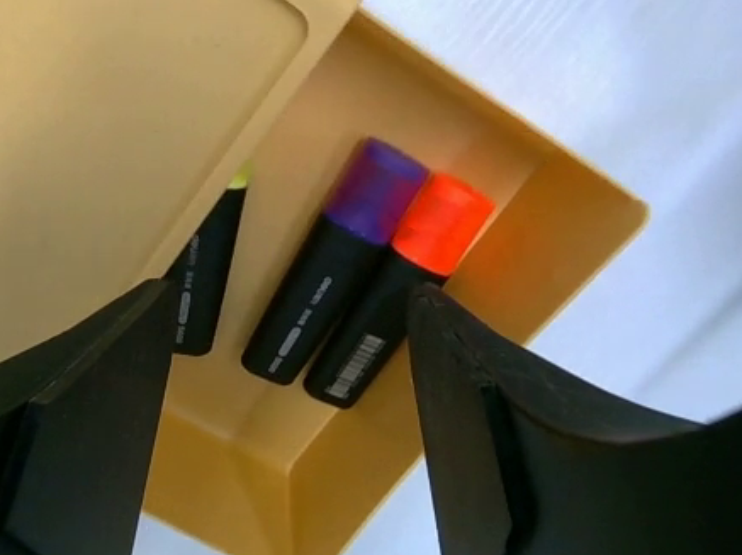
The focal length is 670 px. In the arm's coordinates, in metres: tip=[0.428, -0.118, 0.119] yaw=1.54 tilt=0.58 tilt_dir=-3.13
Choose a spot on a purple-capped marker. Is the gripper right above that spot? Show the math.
Purple-capped marker: at (340, 252)
Going straight down, the gripper lands at: (303, 183)
Error right in the image ≈ 0.014 m
Error up in the image ≈ -0.022 m
Image right, in the arm's axes = (cos(yaw), sin(yaw)) = (cos(1.54), sin(1.54)) = (0.031, 1.000)
Image up, in the arm's axes = (-sin(yaw), cos(yaw)) = (-1.000, 0.031)
Move = error right × image right + error up × image up = 0.014 × (0.031, 1.000) + (-0.022) × (-1.000, 0.031) = (0.022, 0.013) m
New position = tip + move = (0.428, -0.118) + (0.022, 0.013) = (0.450, -0.105) m
Distance to move = √(0.022² + 0.013²) = 0.026 m
Lined up (within 0.02 m)? 0.026 ≥ 0.02, so no
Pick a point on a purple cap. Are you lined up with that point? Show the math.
Purple cap: at (382, 180)
Going straight down, the gripper lands at: (303, 183)
Error right in the image ≈ 0.029 m
Error up in the image ≈ 0.005 m
Image right, in the arm's axes = (cos(yaw), sin(yaw)) = (cos(1.54), sin(1.54)) = (0.031, 1.000)
Image up, in the arm's axes = (-sin(yaw), cos(yaw)) = (-1.000, 0.031)
Move = error right × image right + error up × image up = 0.029 × (0.031, 1.000) + 0.005 × (-1.000, 0.031) = (-0.004, 0.029) m
New position = tip + move = (0.428, -0.118) + (-0.004, 0.029) = (0.424, -0.089) m
Distance to move = √((-0.004)² + 0.029²) = 0.029 m
Lined up (within 0.02 m)? 0.029 ≥ 0.02, so no
